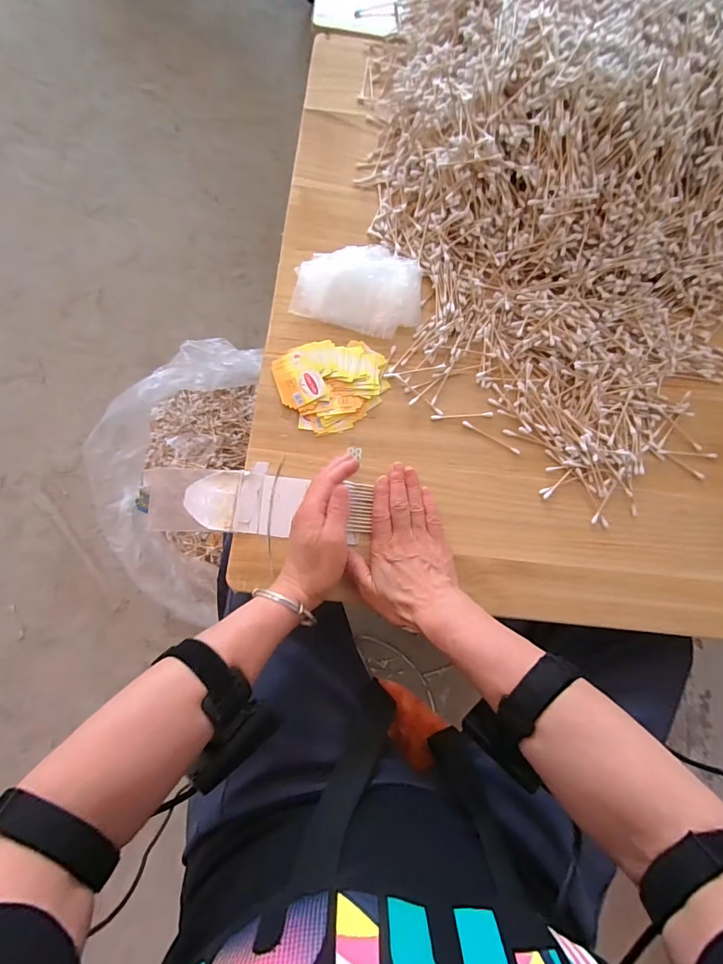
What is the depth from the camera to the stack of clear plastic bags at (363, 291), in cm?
49.9
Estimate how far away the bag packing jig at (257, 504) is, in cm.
44.9
